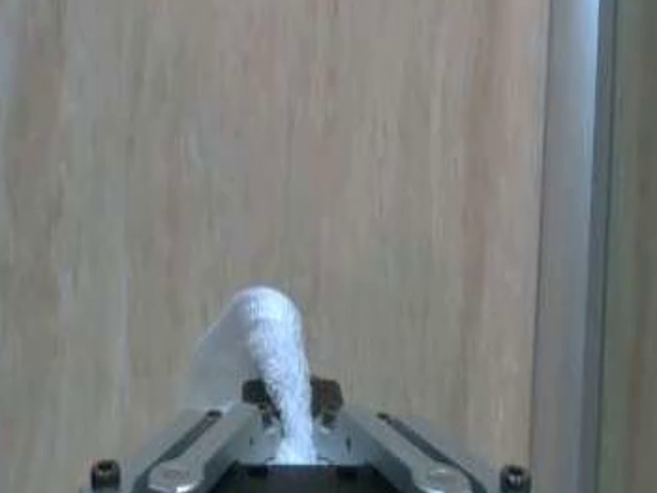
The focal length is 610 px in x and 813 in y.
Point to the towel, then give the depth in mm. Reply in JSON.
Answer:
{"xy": [273, 355], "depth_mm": 171}

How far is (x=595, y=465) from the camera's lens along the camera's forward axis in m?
0.496

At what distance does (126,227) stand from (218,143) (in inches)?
2.58

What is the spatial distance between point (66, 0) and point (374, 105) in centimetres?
20.7

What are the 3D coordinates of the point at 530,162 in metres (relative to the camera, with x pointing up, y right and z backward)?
(0.053, 0.164, -0.524)

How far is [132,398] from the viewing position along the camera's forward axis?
315 millimetres

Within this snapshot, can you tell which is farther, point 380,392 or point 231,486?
point 380,392

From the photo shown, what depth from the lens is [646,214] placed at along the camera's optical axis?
1.633 feet

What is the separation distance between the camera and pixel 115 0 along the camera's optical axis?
0.999ft

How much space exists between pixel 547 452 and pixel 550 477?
0.55 inches

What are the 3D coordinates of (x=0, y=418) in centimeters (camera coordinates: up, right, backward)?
(-6.1, -15.4, -27.5)

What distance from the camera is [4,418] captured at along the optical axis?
0.276 meters

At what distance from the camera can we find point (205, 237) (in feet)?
1.115

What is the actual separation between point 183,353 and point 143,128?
0.095 meters

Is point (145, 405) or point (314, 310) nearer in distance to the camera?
point (145, 405)

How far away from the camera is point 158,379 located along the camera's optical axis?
32.4cm

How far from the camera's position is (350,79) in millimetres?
403

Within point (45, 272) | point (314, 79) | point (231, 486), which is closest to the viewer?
point (231, 486)
